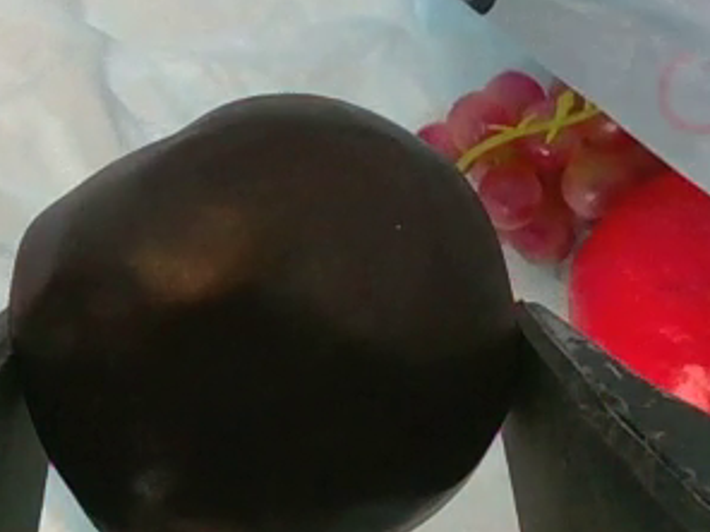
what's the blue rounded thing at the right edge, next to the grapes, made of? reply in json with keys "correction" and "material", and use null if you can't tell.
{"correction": "the rounded thing at the right edge is red, not blue", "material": null}
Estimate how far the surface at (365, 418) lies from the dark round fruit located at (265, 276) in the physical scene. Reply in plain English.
The estimated distance from the surface at (365, 418) to the dark round fruit located at (265, 276) is 1.9 cm.
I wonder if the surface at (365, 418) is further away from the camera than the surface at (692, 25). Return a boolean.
false
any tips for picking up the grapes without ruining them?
grip them lightly by the stem so the grapes don't get squashed.
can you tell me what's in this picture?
a gripper is holding a big dark round object over a pale wrinkled surface, with a bunch of reddish grapes and a bright red rounded thing off to the right.
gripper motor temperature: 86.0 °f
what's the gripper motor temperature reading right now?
it's reading 86.0 °f.
